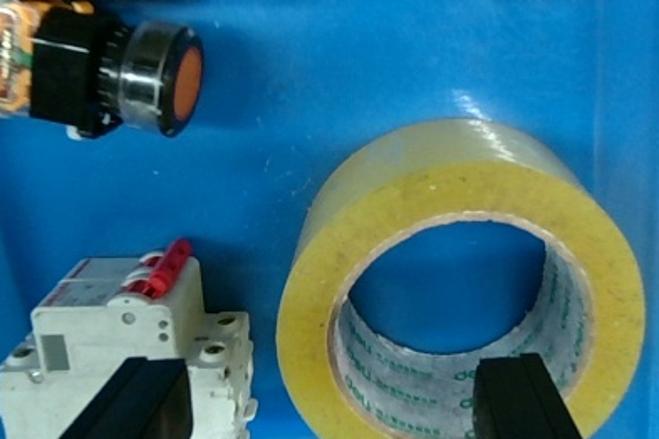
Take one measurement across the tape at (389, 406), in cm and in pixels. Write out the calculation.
Physical size ≈ 10.8 cm
Edge pixels: (283, 380), (614, 225)
Size in pixels = √((614 - 283)² + (380 - 225)²) = 365 px
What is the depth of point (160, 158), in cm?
22.7
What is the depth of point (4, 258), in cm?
23.3
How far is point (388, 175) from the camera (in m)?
0.19
